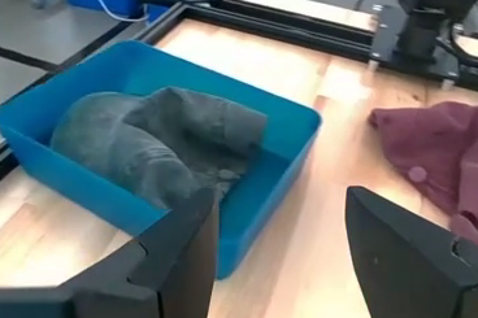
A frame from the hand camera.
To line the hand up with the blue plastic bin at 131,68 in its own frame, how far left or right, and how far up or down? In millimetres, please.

It's 151 millimetres to the left and 43 millimetres down.

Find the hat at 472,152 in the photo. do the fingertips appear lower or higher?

In the photo, the fingertips appear lower than the hat at 472,152.

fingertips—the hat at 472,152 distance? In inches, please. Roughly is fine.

It's 16 inches.

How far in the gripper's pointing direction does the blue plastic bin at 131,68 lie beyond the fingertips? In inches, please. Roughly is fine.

16 inches from the fingertips.

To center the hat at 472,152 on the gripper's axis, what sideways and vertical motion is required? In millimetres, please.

To center the hat at 472,152 on the tool axis, the gripper moves 228 millimetres to the right and 113 millimetres down.

